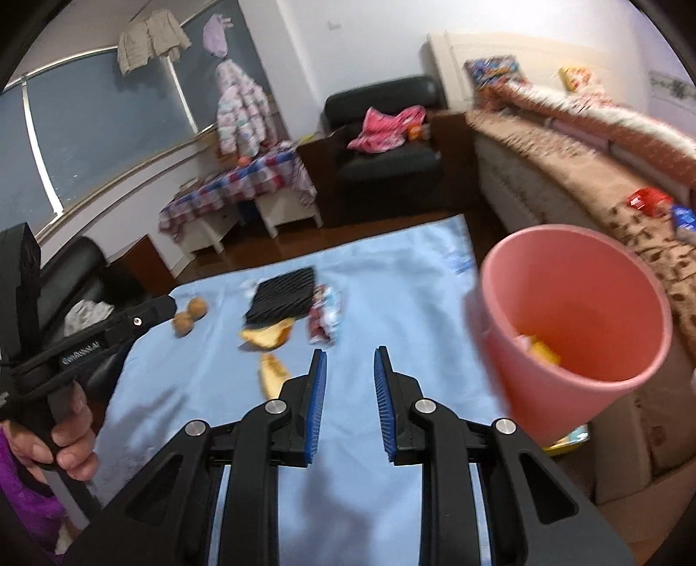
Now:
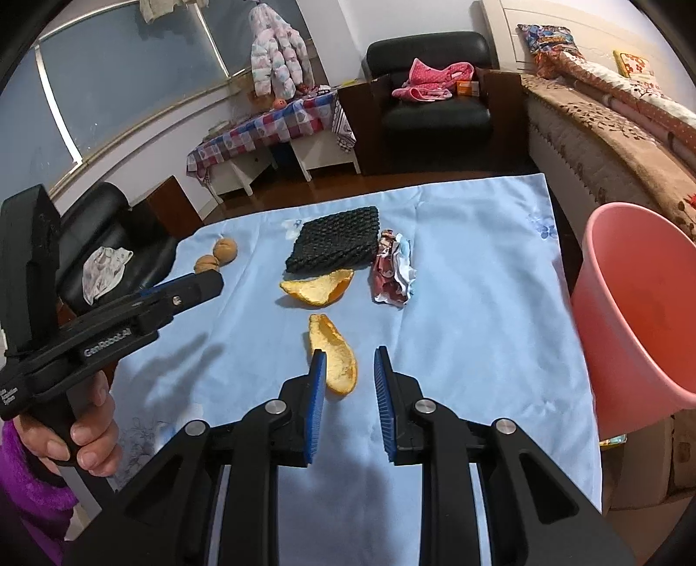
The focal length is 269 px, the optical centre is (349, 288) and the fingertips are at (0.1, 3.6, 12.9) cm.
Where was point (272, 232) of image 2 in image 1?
[234, 292]
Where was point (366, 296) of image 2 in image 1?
[304, 339]
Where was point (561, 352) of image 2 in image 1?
[459, 365]
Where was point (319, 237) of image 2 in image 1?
[270, 294]
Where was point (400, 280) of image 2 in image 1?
[324, 325]
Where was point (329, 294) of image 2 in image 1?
[277, 339]
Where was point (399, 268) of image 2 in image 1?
[324, 316]
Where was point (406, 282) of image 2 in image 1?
[329, 326]
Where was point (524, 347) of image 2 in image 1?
[429, 365]
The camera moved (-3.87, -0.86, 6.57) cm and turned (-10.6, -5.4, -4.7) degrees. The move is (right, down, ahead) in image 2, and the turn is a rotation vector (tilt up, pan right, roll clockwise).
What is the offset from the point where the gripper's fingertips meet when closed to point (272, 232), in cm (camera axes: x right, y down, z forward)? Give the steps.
Same point in image 1: (234, 292)
Lens distortion: small
Corrected for the turn = (234, 292) rotated by (10.6, 5.4, 4.7) degrees = (263, 234)
Disparity in x = 263 - 272 = -9 px, too small to triangulate
Depth ≈ 34.3 cm
Right of the camera ≈ -10.2 cm
Down from the camera ≈ -7.4 cm
Offset = (right, down, depth) - fingertips = (-10.2, -7.4, 34.3) - (0.1, 3.6, 12.9) = (-10.3, -11.0, 21.4) cm
Between the fingers? no
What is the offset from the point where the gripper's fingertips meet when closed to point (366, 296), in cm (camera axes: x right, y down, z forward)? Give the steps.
Same point in image 1: (304, 339)
Lens distortion: small
Corrected for the turn = (304, 339) rotated by (10.6, 5.4, 4.7) degrees = (328, 286)
Disparity in x = 328 - 366 = -38 px
Pixels from centre = 328 - 349 = -21 px
Depth = (focal length × move right - pixels from centre × move ahead) / disparity = (269 × (-3.87) - (-21) × 6.57) / (-38) = (-1041.03 - (-137.97)) / (-38) = -903.06 / (-38) = 23.8 cm
Right of the camera = (x - centre x) × depth / focal length = (366 - 349) × 23.8 / 269 = 1.5 cm
Down from the camera = (y - centre y) × depth / focal length = (296 - 288) × 23.8 / 269 = 0.7 cm
Offset = (right, down, depth) - fingertips = (1.5, 0.7, 23.8) - (0.1, 3.6, 12.9) = (1.4, -2.9, 10.9) cm
Between the fingers? no
